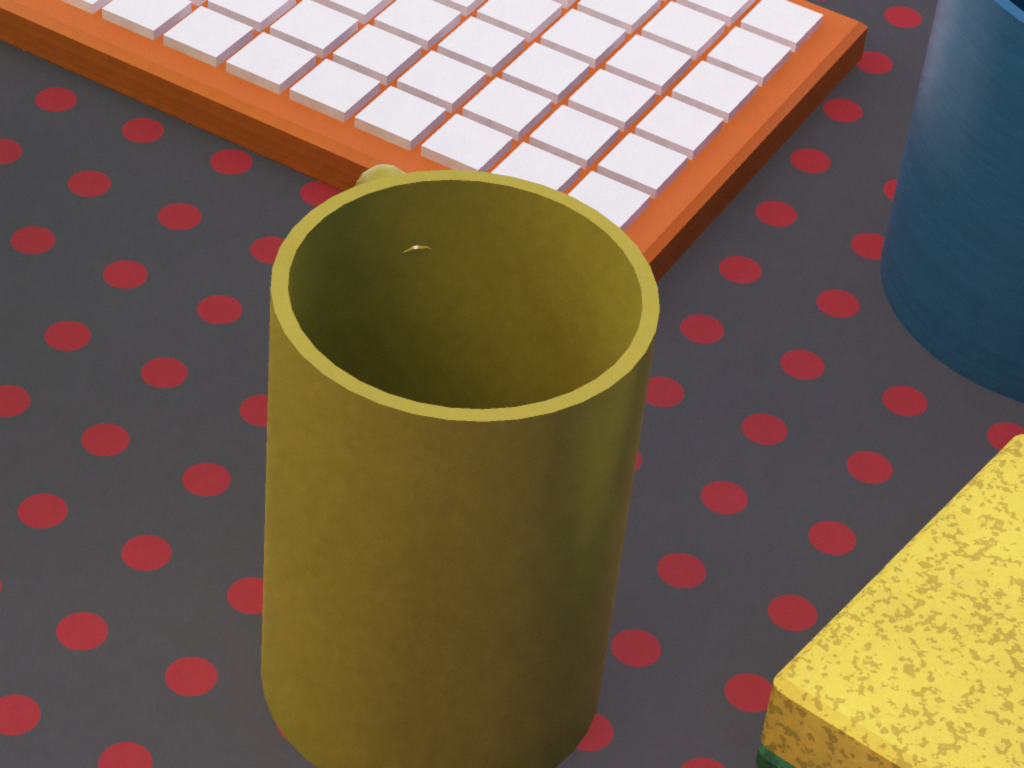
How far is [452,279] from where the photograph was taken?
496 millimetres

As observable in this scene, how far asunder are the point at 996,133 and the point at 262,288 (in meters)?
0.171

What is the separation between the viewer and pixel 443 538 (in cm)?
45.0

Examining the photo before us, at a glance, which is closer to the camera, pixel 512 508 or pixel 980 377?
pixel 512 508

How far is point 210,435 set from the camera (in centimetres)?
56.9

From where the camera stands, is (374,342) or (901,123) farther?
(901,123)

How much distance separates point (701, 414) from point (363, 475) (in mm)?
157

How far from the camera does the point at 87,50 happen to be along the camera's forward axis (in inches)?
25.73

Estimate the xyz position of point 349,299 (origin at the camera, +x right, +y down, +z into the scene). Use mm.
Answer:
(-30, -16, 489)

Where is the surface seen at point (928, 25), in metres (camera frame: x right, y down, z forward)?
(0.114, -0.098, 0.712)

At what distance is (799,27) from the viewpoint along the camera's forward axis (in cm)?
67.5

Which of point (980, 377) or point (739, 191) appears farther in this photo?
point (739, 191)

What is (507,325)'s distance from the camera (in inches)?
19.74

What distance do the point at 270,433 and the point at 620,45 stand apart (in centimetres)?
23.2

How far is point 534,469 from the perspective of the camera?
443mm

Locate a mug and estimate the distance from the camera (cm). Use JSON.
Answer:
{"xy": [440, 512], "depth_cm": 44.6}

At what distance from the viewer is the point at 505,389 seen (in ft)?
1.680

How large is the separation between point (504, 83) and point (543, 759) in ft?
0.676
